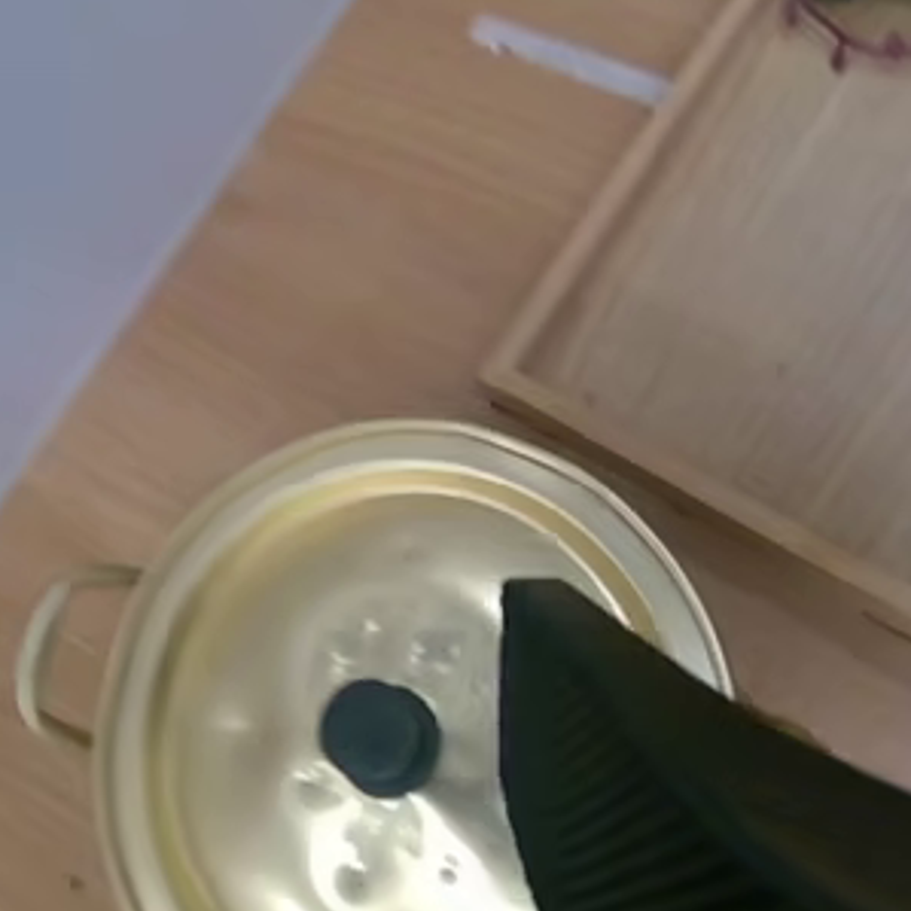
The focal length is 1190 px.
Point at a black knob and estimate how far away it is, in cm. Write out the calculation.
Position in the image: (376, 726)
Edge pixels: (344, 773), (419, 698)
Span in pixels = sqrt((419 - 344)^2 + (773 - 698)^2) = 106 px
Physical span: about 2.5 cm
Distance from the camera = focal length * physical span / span in pixels = 1190 * 2.5 / 106 = 28.1 cm
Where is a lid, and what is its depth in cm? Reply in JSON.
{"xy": [309, 842], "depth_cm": 30.6}
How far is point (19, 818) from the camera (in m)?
0.416
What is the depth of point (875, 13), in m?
0.402
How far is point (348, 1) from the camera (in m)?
0.499
